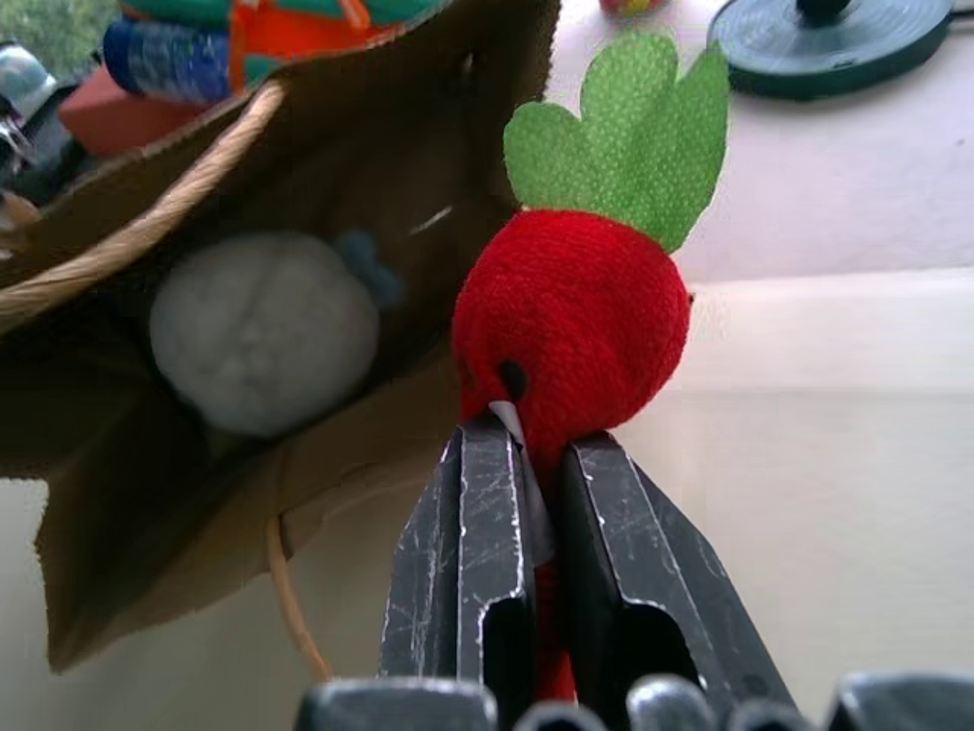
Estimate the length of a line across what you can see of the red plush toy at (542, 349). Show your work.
Actual size ~ 3.3 cm
Edge pixels: (454, 324), (662, 383)
Apparent size = sqrt((662 - 454)**2 + (383 - 324)**2) = 216 px
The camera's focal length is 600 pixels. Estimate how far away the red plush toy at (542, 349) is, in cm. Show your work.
Distance from the camera = focal length * actual size / apparent size = 600 * 3.3 / 216 = 9.2 cm
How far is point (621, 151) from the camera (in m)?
0.10
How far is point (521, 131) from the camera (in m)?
0.10
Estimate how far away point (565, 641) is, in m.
0.07
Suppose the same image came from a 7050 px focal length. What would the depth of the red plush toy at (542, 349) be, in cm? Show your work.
Distance from the camera = focal length * actual size / apparent size = 7050 * 3.3 / 216 = 107.7 cm
